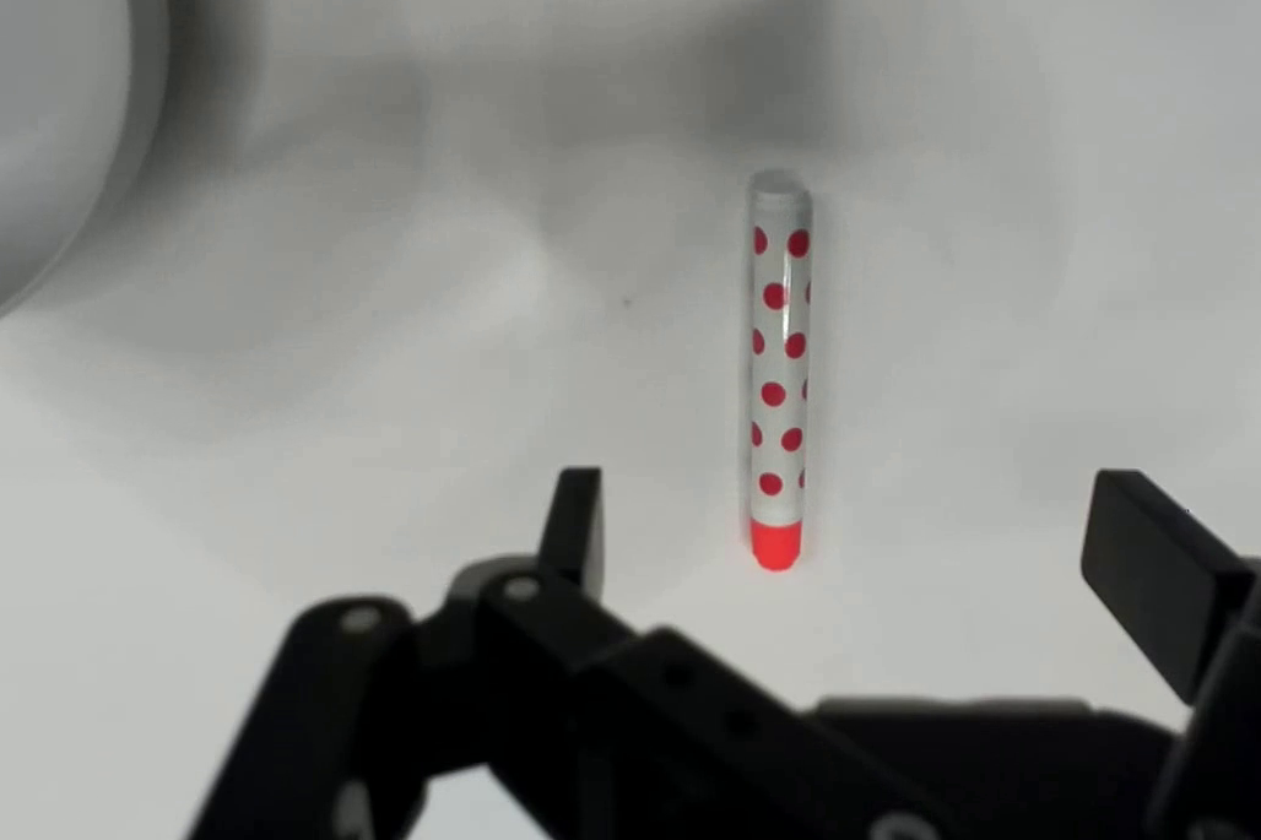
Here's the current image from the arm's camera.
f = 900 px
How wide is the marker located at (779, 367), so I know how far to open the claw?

about 2 centimetres

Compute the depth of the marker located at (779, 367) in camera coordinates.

about 28 centimetres

